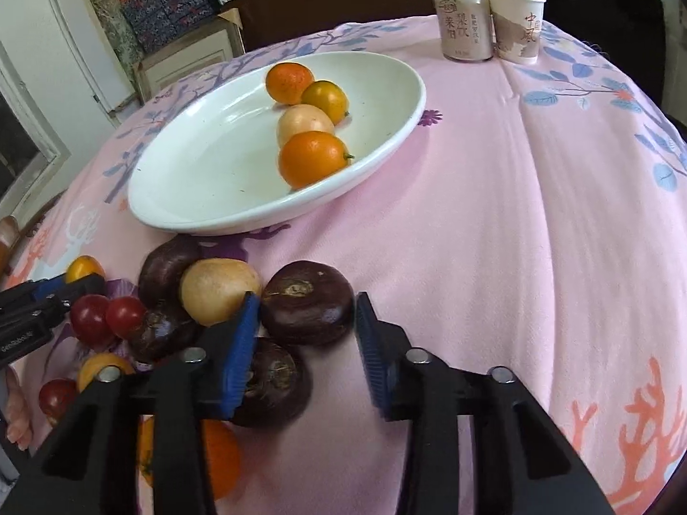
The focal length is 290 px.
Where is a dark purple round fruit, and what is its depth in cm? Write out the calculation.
Pixel: (306, 302)
Edges: (261, 302), (353, 303)
Span in the image = sqrt((353 - 261)^2 + (303 - 302)^2) = 92 px
True span: about 3.7 cm
Depth = focal length * true span / span in the image = 290 * 3.7 / 92 = 11.7 cm
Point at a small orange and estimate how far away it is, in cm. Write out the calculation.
Pixel: (312, 156)
Edges: (280, 172), (340, 140)
Span in the image = sqrt((340 - 280)^2 + (172 - 140)^2) = 68 px
True span: about 3.9 cm
Depth = focal length * true span / span in the image = 290 * 3.9 / 68 = 16.6 cm
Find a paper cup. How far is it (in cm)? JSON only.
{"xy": [513, 16], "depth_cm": 18.7}
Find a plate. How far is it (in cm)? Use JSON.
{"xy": [209, 173], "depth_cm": 23.8}
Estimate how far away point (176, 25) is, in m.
1.078
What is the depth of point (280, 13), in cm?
90.7
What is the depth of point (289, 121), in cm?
18.2
